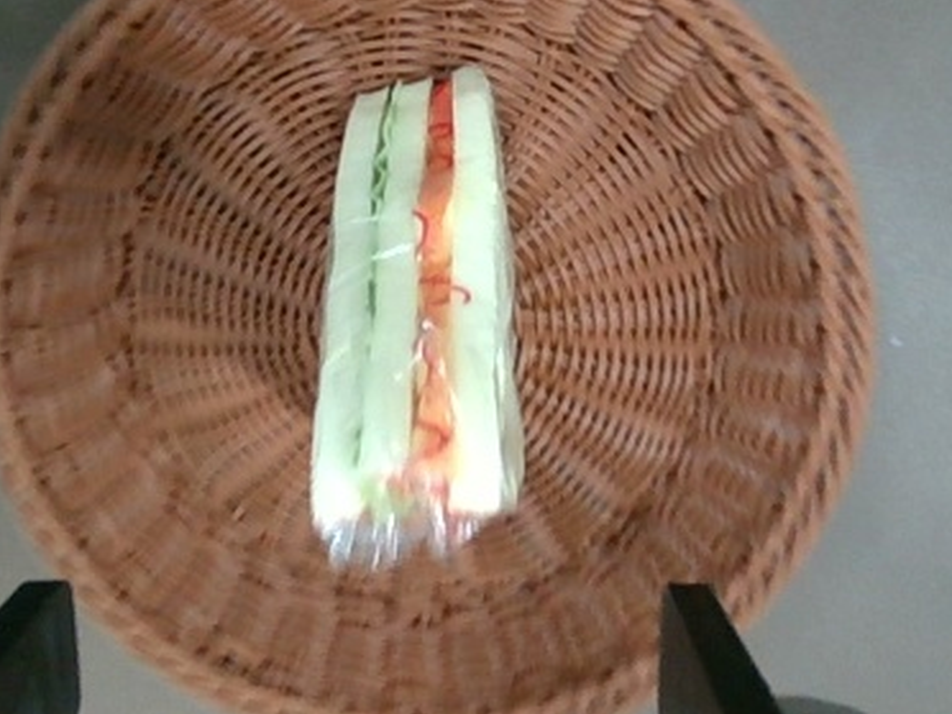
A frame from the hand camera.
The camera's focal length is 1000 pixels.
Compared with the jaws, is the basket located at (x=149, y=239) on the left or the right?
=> left
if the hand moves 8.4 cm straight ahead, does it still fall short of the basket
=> Yep
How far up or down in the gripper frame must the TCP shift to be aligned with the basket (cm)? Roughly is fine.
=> up by 3
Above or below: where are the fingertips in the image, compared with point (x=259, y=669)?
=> Above
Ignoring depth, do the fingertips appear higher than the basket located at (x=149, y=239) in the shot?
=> Nope
